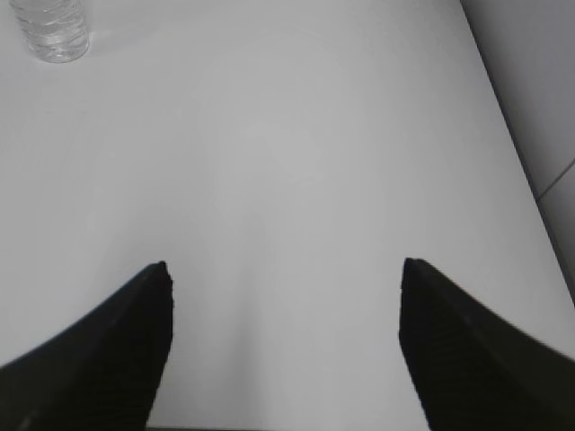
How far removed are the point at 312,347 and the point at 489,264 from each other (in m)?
0.194

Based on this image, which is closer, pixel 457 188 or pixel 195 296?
pixel 195 296

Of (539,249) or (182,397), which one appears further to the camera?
(539,249)

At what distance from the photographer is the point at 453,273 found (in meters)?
0.407

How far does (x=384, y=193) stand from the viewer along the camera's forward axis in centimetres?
44.6

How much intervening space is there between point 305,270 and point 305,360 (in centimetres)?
7.5

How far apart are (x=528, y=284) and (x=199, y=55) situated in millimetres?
423

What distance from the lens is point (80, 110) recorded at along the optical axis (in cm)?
43.8

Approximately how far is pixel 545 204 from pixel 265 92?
34.0 centimetres

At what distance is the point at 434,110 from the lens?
53.0 centimetres

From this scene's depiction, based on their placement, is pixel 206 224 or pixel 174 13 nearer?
pixel 206 224

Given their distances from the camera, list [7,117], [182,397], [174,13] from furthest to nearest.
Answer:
1. [174,13]
2. [7,117]
3. [182,397]

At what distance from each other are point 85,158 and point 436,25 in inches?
19.80

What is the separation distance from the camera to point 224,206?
0.404 metres

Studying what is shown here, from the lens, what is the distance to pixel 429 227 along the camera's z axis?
1.417 ft

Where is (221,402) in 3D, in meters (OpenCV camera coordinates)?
(-0.048, 0.144, 0.314)

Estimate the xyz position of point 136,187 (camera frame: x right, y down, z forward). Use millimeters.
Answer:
(-139, -11, 400)

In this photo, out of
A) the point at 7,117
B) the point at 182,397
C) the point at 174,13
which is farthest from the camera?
the point at 174,13

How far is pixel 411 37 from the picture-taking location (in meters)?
0.608

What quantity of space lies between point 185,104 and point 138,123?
5.4cm

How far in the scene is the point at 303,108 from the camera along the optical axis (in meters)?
0.495

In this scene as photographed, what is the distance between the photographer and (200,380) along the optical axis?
0.319m

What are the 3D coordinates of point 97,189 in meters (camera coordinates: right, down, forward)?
(-0.170, -0.009, 0.392)
